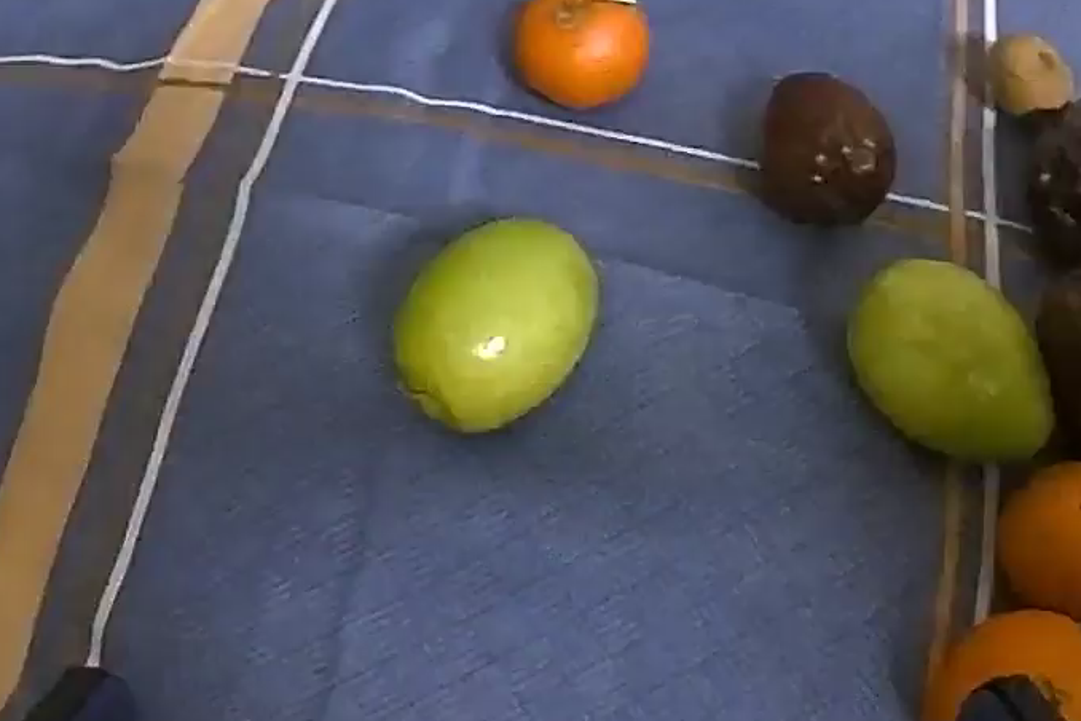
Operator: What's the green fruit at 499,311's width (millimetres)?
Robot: 49
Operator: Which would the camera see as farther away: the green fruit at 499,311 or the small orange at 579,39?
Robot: small orange
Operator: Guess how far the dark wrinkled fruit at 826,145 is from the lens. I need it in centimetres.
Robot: 21.9
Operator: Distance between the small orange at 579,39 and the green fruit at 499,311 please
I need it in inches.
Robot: 3.3
